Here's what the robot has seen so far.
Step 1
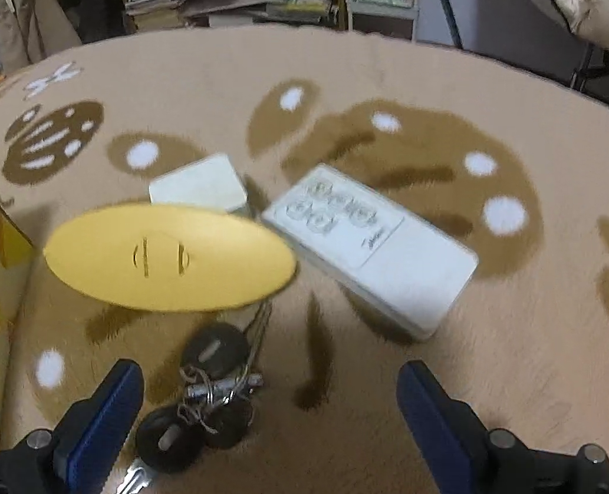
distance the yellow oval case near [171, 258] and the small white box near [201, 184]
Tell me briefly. Straight line: 4.8 cm.
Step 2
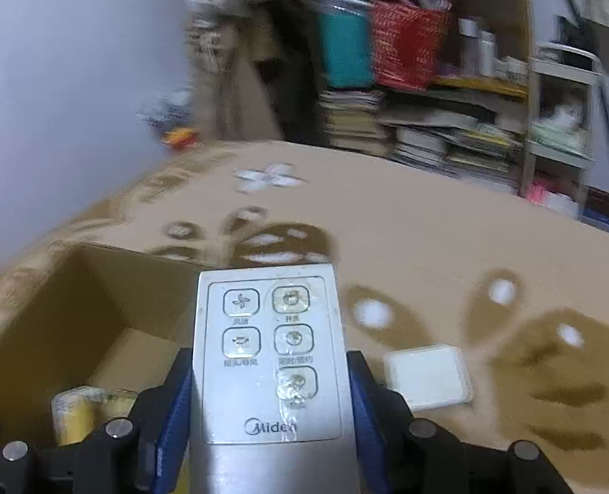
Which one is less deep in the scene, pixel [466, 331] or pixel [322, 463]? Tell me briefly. Pixel [322, 463] is nearer the lens.
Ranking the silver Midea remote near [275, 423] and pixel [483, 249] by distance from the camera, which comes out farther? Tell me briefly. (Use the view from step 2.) Pixel [483, 249] lies farther out.
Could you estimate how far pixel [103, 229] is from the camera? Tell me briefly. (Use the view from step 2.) About 48.6 cm.
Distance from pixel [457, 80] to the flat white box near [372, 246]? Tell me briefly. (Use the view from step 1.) Looks like 22.6 cm.
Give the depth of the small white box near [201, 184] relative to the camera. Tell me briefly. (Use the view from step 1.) Depth: 19.5 cm.
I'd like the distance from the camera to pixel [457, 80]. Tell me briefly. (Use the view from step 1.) Approximately 29.4 cm.
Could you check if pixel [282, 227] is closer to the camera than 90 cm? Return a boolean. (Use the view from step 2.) True
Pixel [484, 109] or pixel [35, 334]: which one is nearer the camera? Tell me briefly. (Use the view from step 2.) Going with pixel [35, 334].
